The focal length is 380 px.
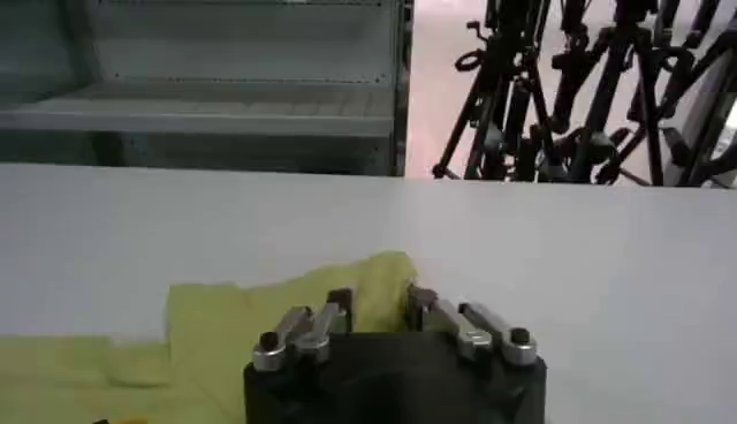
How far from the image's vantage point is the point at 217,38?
99.5cm

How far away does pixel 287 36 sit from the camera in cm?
100.2

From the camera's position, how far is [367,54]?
101.5 centimetres

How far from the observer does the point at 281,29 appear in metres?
0.986

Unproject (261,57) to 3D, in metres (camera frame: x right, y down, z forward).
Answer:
(-0.296, -0.432, 1.012)

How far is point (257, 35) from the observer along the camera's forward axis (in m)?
0.993

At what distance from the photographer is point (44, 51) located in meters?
0.976

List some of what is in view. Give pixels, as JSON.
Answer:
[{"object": "T-shirt", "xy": [232, 333]}]

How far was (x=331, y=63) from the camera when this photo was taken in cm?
100.9

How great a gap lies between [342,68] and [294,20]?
0.556 ft

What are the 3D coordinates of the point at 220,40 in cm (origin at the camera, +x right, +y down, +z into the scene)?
(-40.3, -47.1, 100.1)

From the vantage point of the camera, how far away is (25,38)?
0.948 metres
